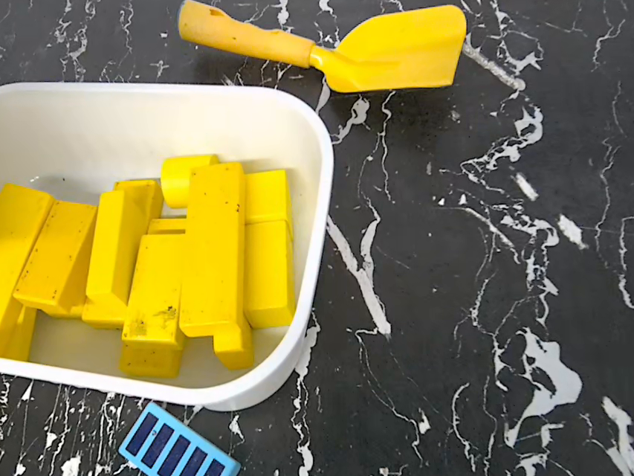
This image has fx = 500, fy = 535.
Estimate the distance between the camera and the spot at pixel [340, 163]. Measure in m.
I'd estimate 0.333m.
Taking depth into account, what's the distance between the spot at pixel [145, 124] and the yellow blocks @ [127, 253] (m)?
Estimated: 0.083m.
Checking: how far is the yellow blocks @ [127, 253] from my camera right now (m)?
Roughly 0.272m.
Tell me the distance between the camera and the spot at pixel [521, 233]. Measure in m.
About 0.297m from the camera.
